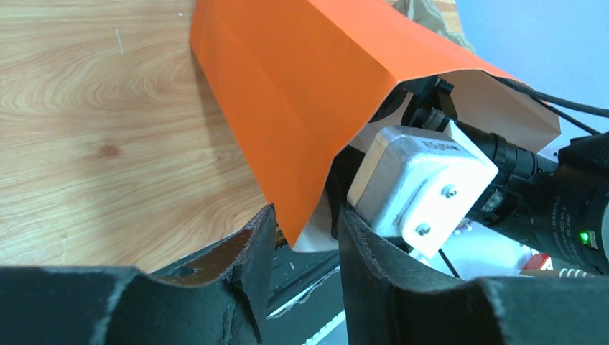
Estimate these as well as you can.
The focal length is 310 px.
Query: Estimate how far from the lens the point at (345,244) is.
Result: I'd estimate 12 cm.
Query: does the camera sit more than 13 cm from the point at (204,79)
Result: yes
Query: Need depth of the point at (98,257) from the camera.
Result: 26 cm from the camera.
